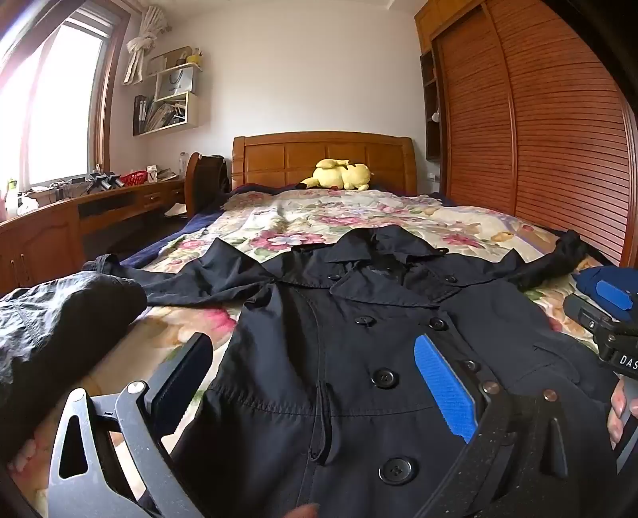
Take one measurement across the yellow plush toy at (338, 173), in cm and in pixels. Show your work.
Actual size ≈ 37.1 cm
Edge pixels: (313, 172), (370, 176)
Apparent size = √((370 − 313)² + (176 − 172)²) = 57 px
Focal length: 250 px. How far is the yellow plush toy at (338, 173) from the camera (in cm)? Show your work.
Depth = focal length × actual size ÷ apparent size = 250 × 37.1 ÷ 57 = 162.7 cm
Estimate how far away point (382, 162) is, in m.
1.713
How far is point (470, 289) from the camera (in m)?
0.353
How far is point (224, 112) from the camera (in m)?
1.596
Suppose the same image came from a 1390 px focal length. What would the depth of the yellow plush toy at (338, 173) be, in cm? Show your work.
Depth = focal length × actual size ÷ apparent size = 1390 × 37.1 ÷ 57 = 904.7 cm
